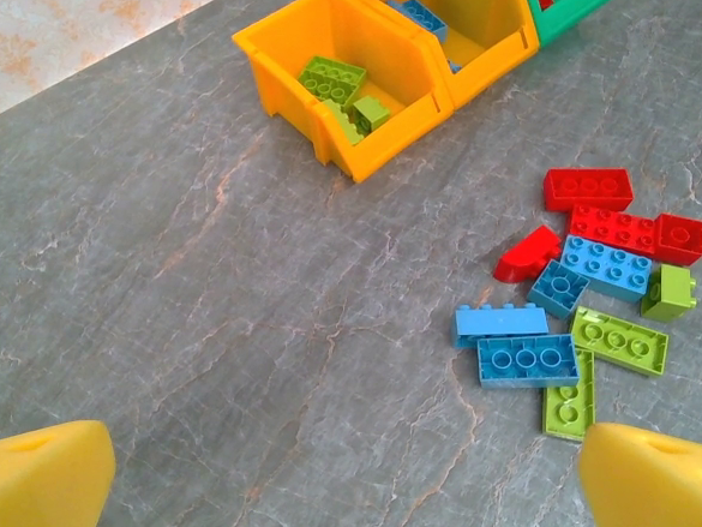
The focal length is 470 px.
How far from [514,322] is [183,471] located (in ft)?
0.857

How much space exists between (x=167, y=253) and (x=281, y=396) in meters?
0.172

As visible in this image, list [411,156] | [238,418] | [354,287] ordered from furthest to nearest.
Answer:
[411,156] → [354,287] → [238,418]

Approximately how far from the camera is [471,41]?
1.719 ft

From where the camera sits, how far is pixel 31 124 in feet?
1.700

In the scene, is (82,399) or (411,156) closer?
(82,399)

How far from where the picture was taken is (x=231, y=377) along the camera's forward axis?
0.365 m

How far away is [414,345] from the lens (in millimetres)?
368

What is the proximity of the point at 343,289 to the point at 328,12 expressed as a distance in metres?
0.293

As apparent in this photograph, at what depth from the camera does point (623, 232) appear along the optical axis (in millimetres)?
379

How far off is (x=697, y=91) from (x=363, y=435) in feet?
1.517

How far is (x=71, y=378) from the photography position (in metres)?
0.373

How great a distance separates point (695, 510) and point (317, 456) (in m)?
0.296

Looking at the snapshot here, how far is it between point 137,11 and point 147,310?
404 millimetres

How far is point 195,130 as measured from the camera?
1.622 ft

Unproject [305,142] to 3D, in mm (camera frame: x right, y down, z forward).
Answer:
(-46, -122, 476)

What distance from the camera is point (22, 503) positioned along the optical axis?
6.8cm

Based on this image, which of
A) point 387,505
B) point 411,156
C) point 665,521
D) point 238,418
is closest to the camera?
point 665,521

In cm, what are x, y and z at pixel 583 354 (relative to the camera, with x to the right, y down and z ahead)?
(17.1, 6.7, 35.0)

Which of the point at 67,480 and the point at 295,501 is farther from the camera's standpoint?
the point at 295,501

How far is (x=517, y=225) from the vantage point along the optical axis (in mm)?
413

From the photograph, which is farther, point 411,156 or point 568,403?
point 411,156

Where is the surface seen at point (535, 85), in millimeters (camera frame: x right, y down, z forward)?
(190, -183, 491)
